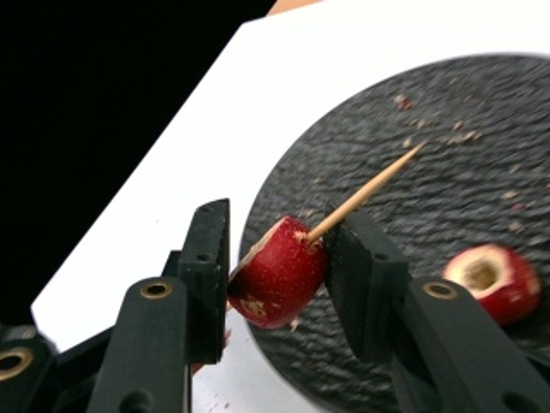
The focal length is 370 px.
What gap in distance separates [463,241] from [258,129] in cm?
23.6

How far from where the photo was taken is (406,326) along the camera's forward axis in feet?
0.232

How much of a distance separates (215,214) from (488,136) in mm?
167

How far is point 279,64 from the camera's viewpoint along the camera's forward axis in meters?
0.421

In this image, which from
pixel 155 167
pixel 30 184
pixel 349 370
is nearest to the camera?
pixel 349 370

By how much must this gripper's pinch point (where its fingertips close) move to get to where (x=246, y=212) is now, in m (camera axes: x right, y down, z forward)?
(-0.025, -0.003, 0.200)

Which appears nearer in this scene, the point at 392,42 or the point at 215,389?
the point at 215,389

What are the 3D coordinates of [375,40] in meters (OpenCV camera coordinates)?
(0.086, -0.143, 0.329)

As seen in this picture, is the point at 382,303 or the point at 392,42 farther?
the point at 392,42

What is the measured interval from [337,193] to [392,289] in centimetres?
17.1

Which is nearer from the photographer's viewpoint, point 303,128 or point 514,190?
point 514,190

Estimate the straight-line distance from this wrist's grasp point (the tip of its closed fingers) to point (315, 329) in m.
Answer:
0.103

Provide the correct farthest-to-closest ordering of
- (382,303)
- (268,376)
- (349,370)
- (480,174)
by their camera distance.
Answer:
(268,376) > (480,174) > (349,370) > (382,303)

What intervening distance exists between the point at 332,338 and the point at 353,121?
146 mm

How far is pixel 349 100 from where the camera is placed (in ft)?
0.883

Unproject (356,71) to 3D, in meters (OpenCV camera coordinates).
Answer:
(0.069, -0.115, 0.322)

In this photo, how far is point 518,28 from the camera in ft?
0.795

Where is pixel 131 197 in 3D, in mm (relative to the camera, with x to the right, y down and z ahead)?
(-191, -13, 482)

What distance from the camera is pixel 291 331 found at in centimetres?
20.2

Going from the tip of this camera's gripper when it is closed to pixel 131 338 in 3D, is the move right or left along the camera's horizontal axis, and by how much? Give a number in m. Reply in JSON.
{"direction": "left", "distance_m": 0.023}

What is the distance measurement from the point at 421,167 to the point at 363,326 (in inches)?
6.23

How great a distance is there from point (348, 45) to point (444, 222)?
22.4cm

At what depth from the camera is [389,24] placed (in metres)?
0.329

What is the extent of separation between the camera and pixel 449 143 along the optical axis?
0.701 feet

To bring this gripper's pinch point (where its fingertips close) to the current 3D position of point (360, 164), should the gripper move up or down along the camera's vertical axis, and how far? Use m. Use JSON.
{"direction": "up", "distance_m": 0.036}

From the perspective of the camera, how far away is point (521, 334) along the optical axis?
144 mm

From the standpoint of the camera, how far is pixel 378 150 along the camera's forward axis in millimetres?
241
